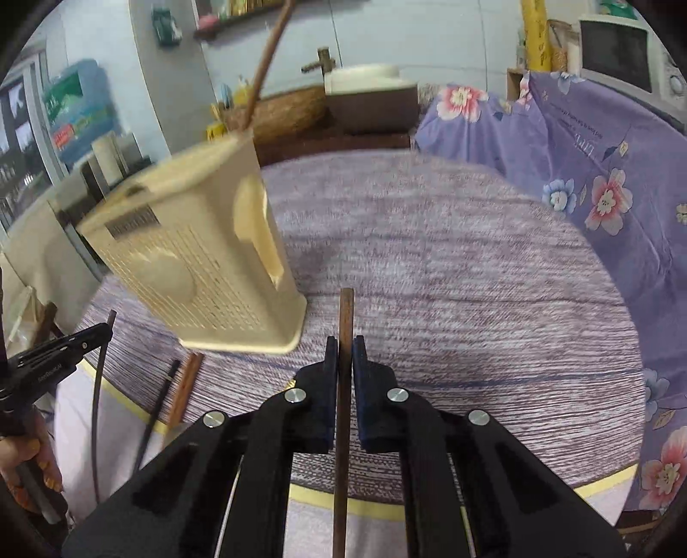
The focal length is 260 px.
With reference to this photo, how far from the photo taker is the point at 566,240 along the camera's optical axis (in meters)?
0.227

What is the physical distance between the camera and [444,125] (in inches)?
21.25

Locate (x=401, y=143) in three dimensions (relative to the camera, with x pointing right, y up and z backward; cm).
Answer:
(14.6, 34.1, -59.9)

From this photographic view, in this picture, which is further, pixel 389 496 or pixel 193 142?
pixel 193 142

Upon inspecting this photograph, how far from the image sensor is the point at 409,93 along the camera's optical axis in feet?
1.674

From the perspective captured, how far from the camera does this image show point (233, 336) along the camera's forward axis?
19.8 centimetres

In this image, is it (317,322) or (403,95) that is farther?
(403,95)

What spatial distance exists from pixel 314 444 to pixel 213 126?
1172mm

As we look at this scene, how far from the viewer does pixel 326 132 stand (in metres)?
0.673

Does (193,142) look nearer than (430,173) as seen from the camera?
No

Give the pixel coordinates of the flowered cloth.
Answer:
(580,172)

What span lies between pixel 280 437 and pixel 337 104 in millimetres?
682

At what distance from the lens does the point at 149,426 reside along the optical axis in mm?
160

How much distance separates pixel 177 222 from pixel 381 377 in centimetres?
11.7

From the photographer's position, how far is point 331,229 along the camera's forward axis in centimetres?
31.3

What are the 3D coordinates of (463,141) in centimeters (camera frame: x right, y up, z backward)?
(28.8, 32.8, -52.8)

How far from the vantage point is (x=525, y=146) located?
51.5 cm

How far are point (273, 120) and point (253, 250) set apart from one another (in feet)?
2.147
